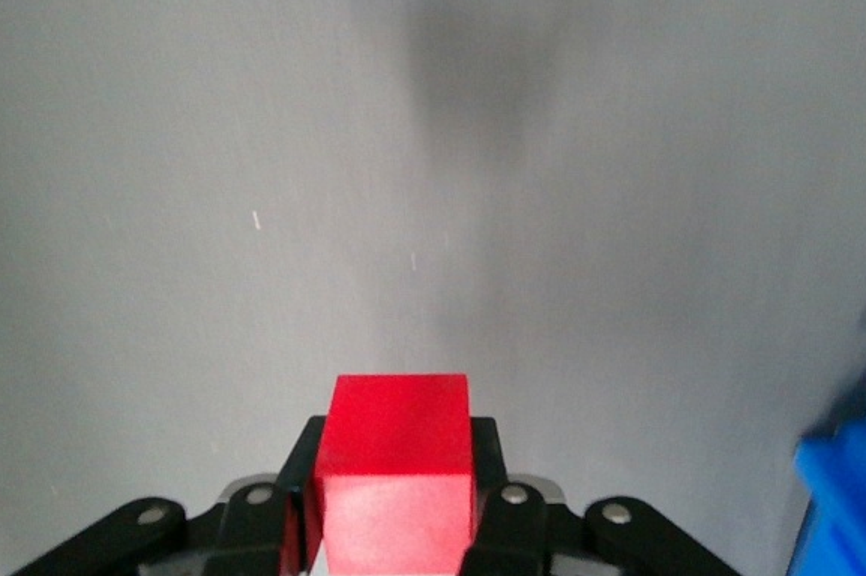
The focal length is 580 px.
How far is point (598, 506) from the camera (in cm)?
11.3
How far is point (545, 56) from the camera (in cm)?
21.8
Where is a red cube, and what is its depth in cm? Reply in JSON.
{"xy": [395, 458], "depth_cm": 13.2}
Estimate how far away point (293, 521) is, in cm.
12.0
